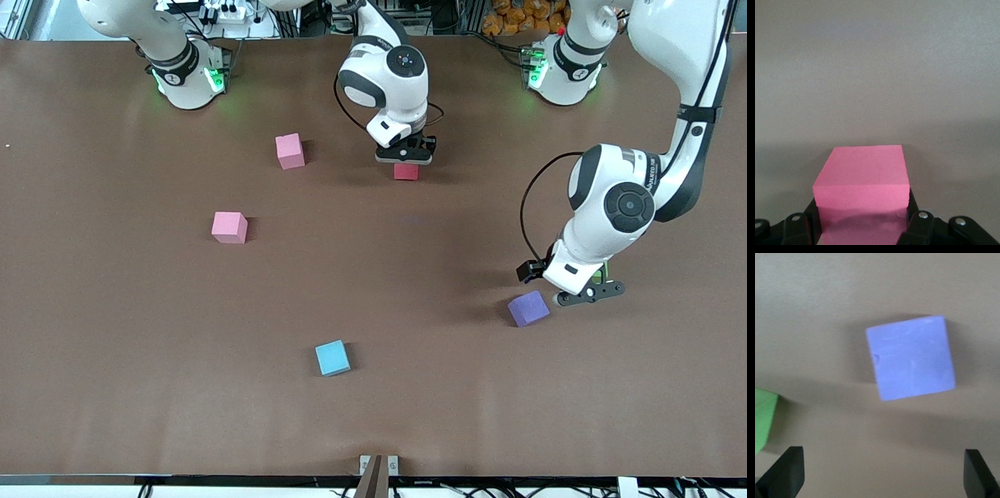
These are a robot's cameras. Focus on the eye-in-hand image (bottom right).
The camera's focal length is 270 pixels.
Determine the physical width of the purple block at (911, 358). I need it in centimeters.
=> 6.0
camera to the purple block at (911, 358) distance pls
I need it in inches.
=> 8.3
